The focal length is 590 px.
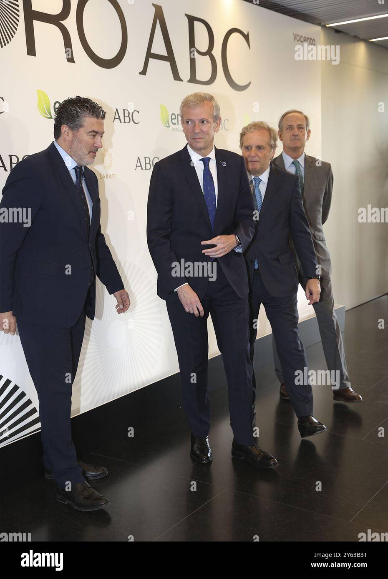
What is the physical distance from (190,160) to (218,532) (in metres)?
1.76

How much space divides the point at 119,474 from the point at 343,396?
169 centimetres

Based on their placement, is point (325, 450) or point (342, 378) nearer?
point (325, 450)

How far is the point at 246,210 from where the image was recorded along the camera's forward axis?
3.11 m

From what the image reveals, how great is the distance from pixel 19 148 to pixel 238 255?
1223mm

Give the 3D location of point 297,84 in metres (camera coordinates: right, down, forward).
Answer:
(0.92, -1.81, 5.25)

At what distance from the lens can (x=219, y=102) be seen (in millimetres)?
4355

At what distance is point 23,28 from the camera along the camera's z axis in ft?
9.58

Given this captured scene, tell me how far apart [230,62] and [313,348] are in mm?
2542

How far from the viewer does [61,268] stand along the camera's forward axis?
2689 mm

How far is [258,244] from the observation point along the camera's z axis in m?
3.29

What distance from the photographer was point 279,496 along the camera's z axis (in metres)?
2.78

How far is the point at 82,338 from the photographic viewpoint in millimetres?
2930

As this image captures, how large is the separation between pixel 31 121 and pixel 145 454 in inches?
74.2

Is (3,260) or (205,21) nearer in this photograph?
(3,260)

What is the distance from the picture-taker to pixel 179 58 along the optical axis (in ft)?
12.9

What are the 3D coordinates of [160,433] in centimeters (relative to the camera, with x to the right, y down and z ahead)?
(-20, 88, 361)

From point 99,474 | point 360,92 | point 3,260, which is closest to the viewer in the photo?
point 3,260

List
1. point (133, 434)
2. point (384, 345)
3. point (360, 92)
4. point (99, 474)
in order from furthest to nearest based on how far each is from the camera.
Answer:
point (360, 92), point (384, 345), point (133, 434), point (99, 474)

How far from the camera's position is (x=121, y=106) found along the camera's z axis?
11.5 ft

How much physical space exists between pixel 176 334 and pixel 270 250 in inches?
28.1

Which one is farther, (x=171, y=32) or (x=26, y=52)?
(x=171, y=32)

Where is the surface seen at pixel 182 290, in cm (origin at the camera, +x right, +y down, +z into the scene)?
(-6, 0, 286)
